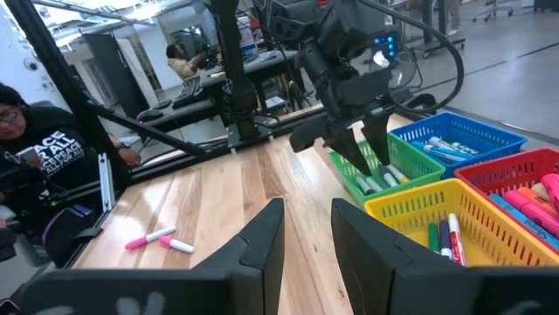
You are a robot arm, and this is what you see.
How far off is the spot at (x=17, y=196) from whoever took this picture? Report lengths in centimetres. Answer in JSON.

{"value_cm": 72.4}

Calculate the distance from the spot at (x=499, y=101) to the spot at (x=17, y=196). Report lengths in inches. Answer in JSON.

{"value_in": 123.4}

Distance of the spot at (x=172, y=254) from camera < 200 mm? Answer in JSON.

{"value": false}

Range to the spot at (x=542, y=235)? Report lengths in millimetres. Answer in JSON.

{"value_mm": 278}

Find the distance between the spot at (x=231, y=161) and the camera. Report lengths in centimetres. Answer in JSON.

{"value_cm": 71.6}

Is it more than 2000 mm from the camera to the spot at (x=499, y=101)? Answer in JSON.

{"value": true}

